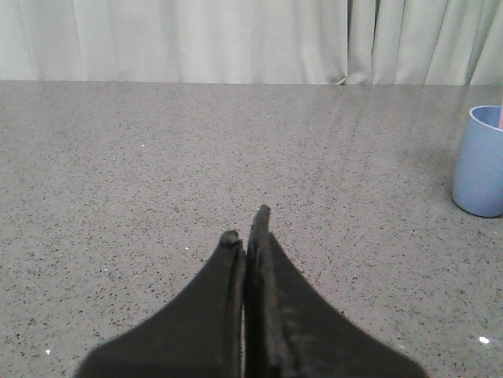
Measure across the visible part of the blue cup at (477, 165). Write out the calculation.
Actual size ≈ 11.7 cm
Opposite edges: (477, 106), (477, 215)
Size in the image = 215 − 106 = 109 px
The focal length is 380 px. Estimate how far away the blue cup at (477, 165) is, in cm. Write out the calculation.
Depth = focal length × actual size / size in the image = 380 × 11.7 / 109 = 40.8 cm
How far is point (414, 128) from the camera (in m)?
0.631
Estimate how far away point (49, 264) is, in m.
0.339
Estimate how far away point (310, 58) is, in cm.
79.2
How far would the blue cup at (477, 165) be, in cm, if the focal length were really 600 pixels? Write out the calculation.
Depth = focal length × actual size / size in the image = 600 × 11.7 / 109 = 64.4 cm
